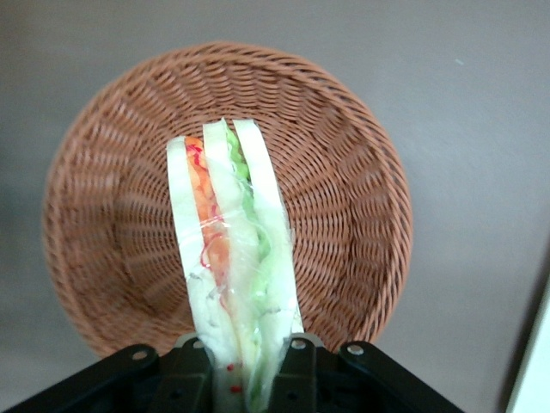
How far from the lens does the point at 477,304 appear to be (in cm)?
32.6

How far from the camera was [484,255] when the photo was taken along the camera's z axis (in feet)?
1.052

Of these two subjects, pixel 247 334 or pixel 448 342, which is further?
pixel 448 342

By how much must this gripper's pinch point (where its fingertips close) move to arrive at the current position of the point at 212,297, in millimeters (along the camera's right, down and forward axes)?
(-10, -23, -50)

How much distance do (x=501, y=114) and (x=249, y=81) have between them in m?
0.234

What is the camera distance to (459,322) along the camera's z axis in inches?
12.89

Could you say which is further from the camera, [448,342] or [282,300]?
[448,342]

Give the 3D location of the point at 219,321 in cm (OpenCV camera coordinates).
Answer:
(-1.9, 3.7, 11.1)

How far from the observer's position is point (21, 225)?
31.6 centimetres

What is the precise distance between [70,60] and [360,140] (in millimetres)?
269

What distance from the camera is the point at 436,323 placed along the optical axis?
0.328m

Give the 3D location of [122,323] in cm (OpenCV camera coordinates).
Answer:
(-13.6, 9.9, 29.2)

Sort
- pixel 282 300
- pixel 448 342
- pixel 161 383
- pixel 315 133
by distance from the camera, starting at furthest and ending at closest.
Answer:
pixel 448 342 > pixel 315 133 > pixel 282 300 > pixel 161 383

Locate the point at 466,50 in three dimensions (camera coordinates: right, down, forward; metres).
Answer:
(0.172, -0.146, 0.301)

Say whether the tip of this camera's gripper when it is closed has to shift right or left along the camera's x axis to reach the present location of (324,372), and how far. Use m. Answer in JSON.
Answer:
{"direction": "right", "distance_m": 0.027}

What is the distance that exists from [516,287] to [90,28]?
46.8cm

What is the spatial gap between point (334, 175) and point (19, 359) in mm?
357

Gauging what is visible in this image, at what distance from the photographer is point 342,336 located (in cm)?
27.9

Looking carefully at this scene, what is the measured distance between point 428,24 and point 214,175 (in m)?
0.279

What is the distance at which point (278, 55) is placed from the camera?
0.246 metres

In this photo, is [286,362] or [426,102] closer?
[286,362]

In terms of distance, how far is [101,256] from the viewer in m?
0.296

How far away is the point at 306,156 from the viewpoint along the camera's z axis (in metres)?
0.294

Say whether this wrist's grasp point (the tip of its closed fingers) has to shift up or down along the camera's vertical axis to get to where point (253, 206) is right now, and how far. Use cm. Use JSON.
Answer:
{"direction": "up", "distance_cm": 5.4}

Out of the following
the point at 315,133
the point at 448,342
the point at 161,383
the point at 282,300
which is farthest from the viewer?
the point at 448,342

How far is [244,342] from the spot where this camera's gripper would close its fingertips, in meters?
0.056

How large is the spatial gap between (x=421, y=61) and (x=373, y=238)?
0.168 metres
